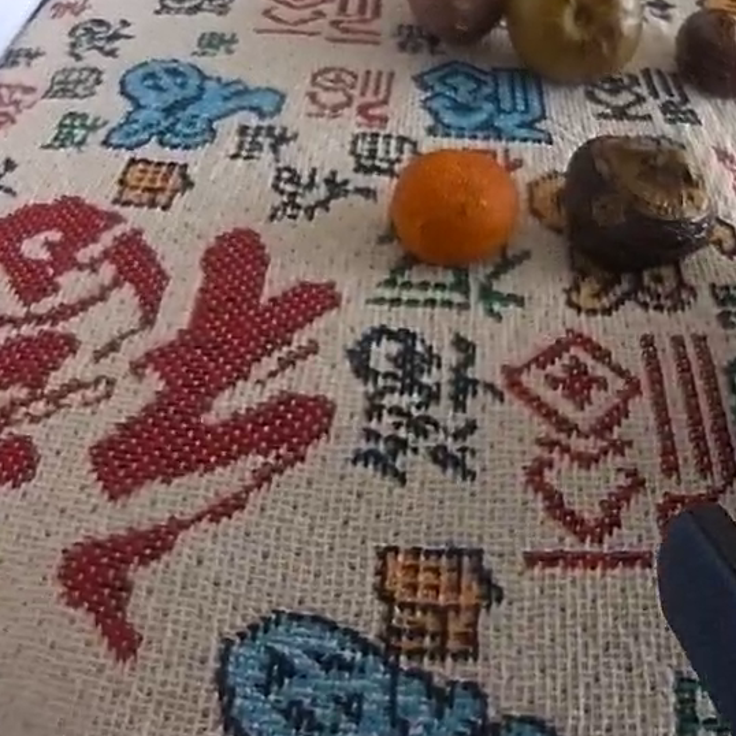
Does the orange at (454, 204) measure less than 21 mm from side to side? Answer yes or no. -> no
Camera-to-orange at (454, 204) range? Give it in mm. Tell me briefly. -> Roughly 206 mm from the viewpoint.
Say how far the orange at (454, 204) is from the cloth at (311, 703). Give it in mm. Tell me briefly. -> It's about 122 mm.
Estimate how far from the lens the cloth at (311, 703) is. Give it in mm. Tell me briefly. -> It's roughly 135 mm from the lens.
